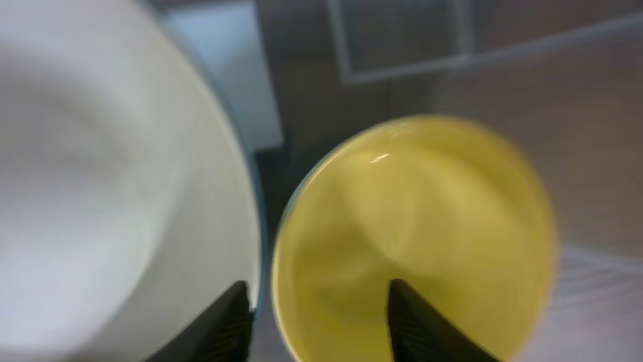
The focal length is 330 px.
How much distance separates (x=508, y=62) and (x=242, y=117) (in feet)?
0.529

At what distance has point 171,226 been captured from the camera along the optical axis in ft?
0.454

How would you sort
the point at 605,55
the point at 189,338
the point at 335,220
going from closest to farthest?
the point at 189,338 → the point at 335,220 → the point at 605,55

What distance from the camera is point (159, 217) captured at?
5.54 inches

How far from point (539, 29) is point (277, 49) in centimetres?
16.0

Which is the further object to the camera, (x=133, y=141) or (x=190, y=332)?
(x=133, y=141)

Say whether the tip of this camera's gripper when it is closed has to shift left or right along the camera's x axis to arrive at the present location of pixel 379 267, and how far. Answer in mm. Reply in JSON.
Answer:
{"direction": "right", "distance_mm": 30}

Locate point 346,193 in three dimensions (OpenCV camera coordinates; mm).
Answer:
(12, 6, 165)

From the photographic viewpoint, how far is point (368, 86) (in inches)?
7.08

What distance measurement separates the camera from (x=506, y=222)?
156 millimetres

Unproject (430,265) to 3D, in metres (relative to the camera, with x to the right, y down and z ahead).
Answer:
(0.055, 0.043, 0.168)

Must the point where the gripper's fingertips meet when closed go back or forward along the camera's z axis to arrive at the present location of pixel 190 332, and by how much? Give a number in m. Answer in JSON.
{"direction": "back", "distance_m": 0.030}

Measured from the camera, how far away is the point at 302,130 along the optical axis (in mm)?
174

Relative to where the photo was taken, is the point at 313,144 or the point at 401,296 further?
the point at 313,144

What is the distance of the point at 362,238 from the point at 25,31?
159mm

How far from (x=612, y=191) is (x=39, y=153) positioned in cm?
32.7

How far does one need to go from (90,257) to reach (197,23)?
0.389 feet

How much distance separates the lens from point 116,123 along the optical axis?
0.437 feet

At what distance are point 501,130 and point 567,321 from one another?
0.145 m

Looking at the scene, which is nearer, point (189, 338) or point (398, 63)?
point (189, 338)

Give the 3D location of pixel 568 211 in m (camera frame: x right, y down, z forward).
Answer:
(0.164, 0.020, 0.216)

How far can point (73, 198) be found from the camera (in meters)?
0.136

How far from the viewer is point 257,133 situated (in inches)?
6.71

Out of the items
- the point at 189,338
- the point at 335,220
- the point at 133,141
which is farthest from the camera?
the point at 335,220

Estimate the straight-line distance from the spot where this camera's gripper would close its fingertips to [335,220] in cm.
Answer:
7.2

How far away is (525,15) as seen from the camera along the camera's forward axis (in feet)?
0.640

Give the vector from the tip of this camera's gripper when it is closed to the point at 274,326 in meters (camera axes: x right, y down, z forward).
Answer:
(-0.026, 0.047, 0.087)
